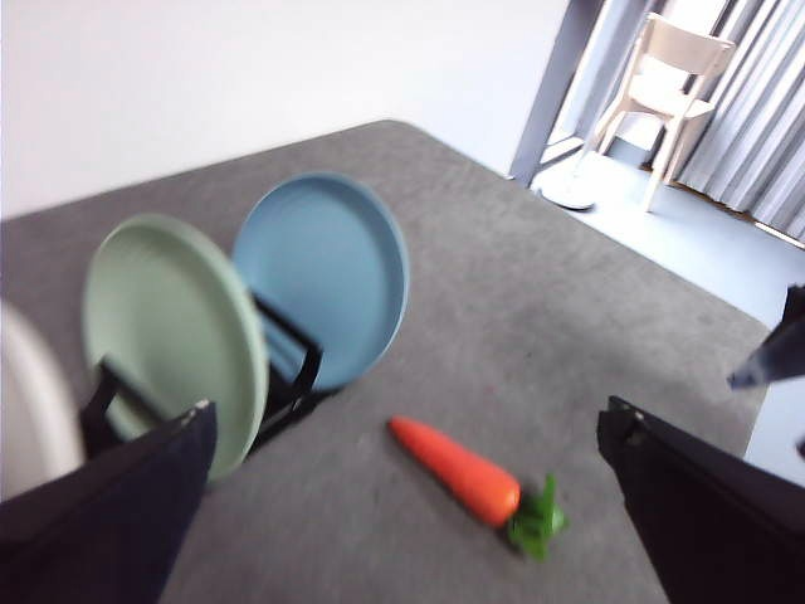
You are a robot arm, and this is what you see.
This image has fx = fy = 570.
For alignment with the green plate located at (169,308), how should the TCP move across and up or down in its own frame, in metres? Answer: It's 0.200 m to the left and 0.099 m down in the gripper's frame.
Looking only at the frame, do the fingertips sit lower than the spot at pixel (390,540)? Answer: No.
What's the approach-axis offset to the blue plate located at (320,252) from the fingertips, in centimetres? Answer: 43.0 cm ahead.
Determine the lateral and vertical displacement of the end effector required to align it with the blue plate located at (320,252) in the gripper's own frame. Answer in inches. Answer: The in-plane displacement from the gripper axis to the blue plate located at (320,252) amounts to 3.6 in to the left and 3.1 in down.
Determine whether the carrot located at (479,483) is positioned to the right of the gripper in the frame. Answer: yes
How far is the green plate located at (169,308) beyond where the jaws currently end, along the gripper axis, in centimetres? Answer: 32.6 cm ahead.
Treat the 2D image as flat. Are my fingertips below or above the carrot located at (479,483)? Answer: The fingertips appear above the carrot located at (479,483) in the 2D image.
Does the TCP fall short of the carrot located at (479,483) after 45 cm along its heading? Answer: no
